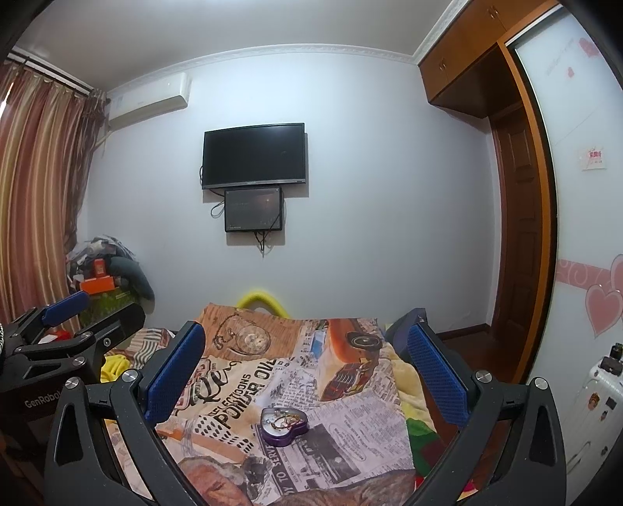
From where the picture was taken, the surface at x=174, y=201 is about 160.4 centimetres away.
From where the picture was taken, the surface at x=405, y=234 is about 165.9 centimetres away.
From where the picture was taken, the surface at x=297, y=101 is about 153.3 centimetres away.
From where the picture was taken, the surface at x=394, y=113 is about 154.7 centimetres away.
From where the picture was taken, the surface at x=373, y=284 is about 170.2 centimetres away.
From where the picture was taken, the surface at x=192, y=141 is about 155.1 centimetres away.
